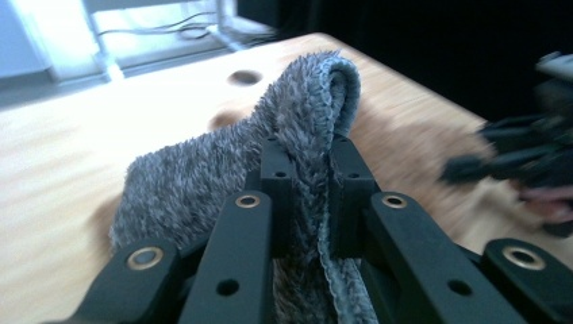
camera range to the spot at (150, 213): 130 millimeters
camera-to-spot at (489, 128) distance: 279 millimeters
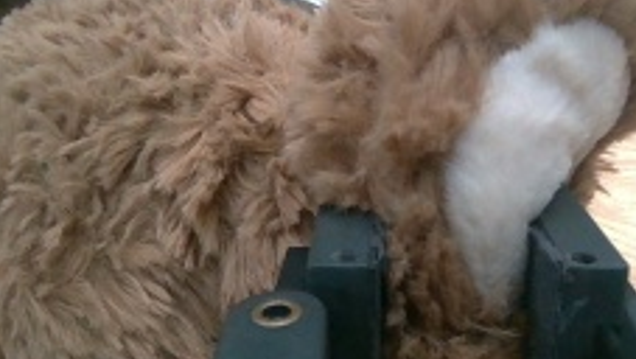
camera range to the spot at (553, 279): 74 millimeters
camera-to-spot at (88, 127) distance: 105 millimeters
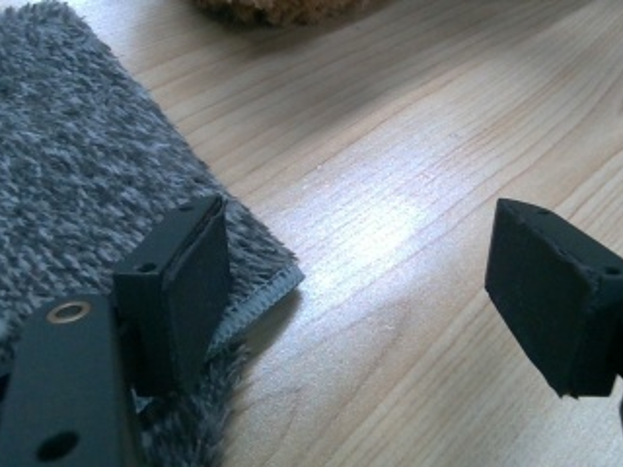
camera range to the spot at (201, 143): 149 millimeters
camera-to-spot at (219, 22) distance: 185 millimeters
